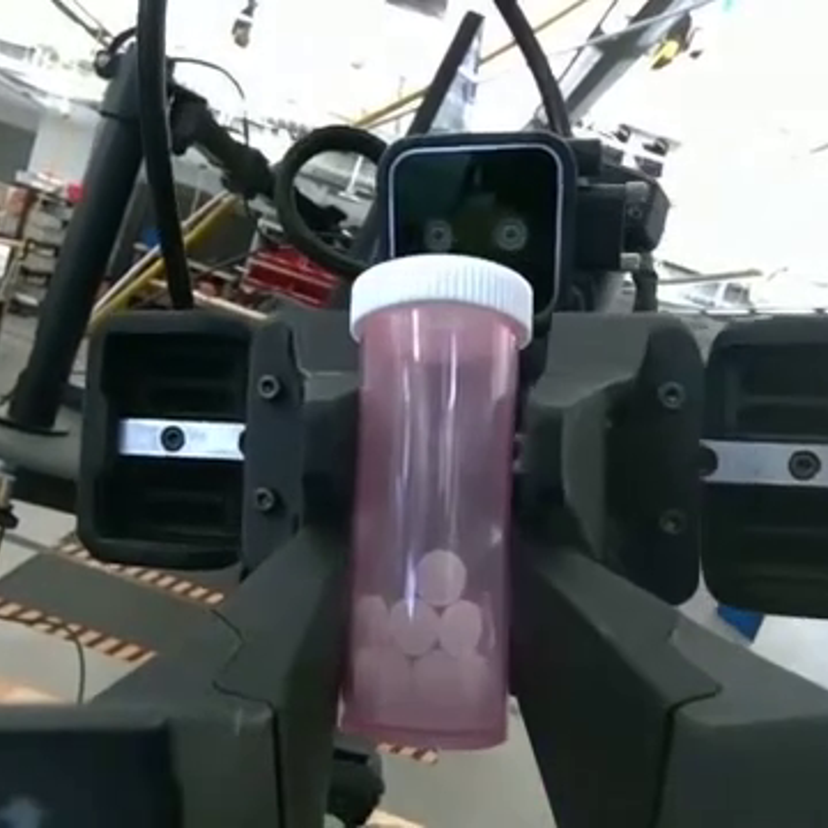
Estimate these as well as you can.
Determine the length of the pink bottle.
Approx. 62 millimetres.
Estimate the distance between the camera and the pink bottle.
Approx. 96 millimetres.
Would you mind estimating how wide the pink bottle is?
Approx. 19 millimetres.
